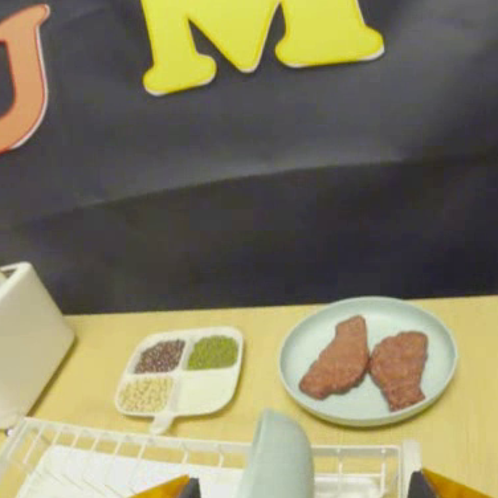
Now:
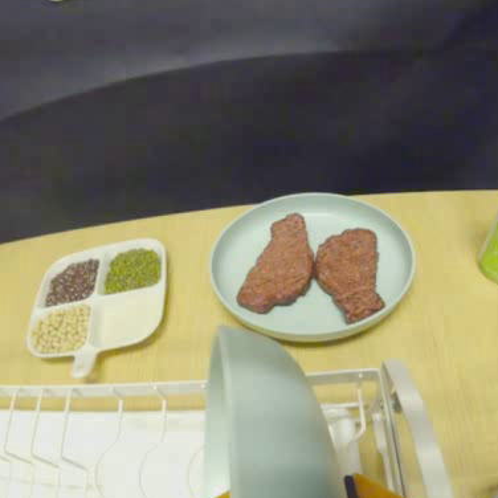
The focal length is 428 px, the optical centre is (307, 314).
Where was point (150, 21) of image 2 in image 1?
[237, 124]
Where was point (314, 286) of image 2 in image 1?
[366, 379]
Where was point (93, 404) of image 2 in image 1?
[162, 454]
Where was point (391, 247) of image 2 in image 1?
[439, 348]
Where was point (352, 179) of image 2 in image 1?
[414, 285]
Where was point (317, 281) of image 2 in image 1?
[369, 375]
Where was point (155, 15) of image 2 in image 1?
[241, 118]
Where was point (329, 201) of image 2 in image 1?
[388, 305]
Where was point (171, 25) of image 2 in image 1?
[256, 135]
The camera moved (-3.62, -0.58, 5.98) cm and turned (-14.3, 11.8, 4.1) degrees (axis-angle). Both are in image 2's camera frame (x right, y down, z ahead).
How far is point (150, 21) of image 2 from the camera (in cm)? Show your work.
In image 1: (237, 124)
Lens distortion: too large to triangulate
Estimated depth ≈ 37.3 cm
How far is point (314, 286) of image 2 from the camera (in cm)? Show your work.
In image 1: (366, 379)
Lens distortion: too large to triangulate
Estimated depth ≈ 42.6 cm
